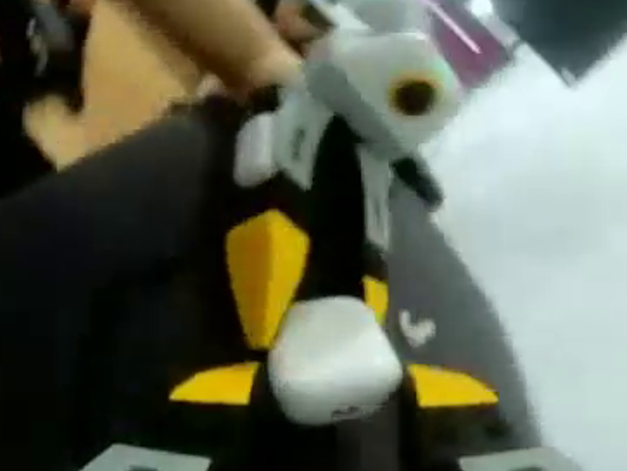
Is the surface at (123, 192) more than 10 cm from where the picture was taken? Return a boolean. true
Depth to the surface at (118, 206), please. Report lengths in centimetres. Roughly 12.9 cm.
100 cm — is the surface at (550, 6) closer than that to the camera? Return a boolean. true
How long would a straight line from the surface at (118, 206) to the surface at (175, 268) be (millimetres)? roughly 33 mm
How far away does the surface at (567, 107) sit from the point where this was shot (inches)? 44.8 in from the camera.
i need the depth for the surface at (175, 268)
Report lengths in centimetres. That's 13.6 cm.
